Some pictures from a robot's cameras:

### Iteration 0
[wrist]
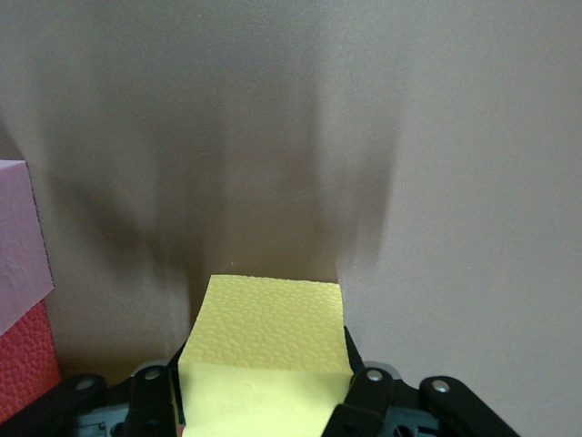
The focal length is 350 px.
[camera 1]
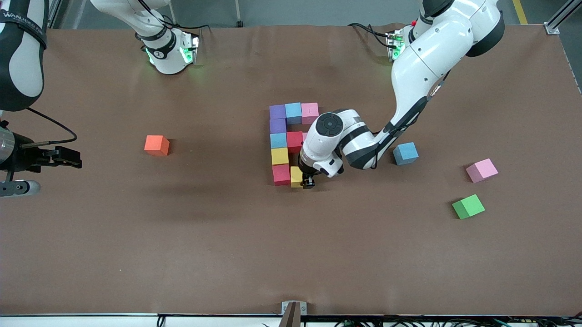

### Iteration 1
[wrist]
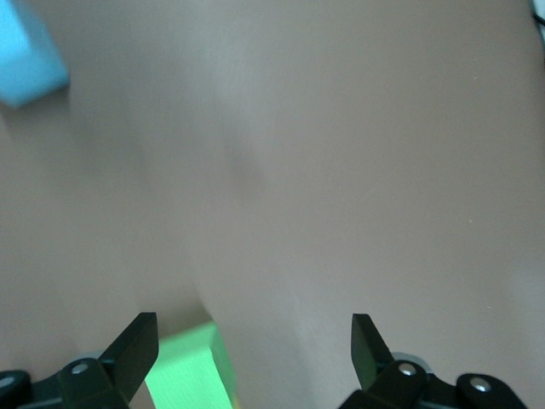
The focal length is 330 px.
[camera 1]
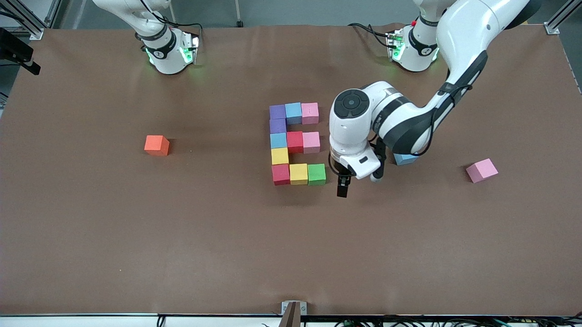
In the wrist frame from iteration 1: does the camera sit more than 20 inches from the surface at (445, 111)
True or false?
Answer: False.
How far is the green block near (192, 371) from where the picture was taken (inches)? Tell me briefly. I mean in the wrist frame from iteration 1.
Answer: Roughly 10.8 inches from the viewpoint.
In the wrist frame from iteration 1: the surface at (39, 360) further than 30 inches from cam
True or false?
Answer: False.
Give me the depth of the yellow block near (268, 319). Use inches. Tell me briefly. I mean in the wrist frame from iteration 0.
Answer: 5.3 inches from the camera.
